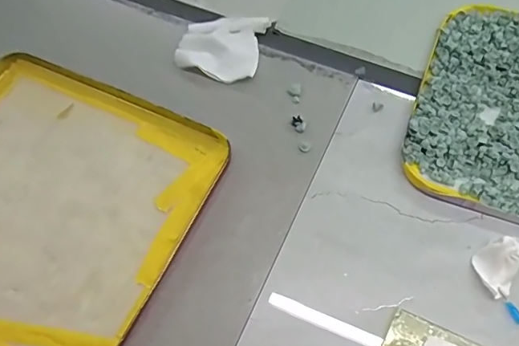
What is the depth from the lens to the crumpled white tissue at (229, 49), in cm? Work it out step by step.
Edge pixels: (174, 52), (259, 52)
Physical span parallel to the image plane: about 7.9 cm
Apparent span = 259 - 174 = 85 px
Focal length: about 460 px
Depth = focal length * physical span / apparent span = 460 * 7.9 / 85 = 42.8 cm
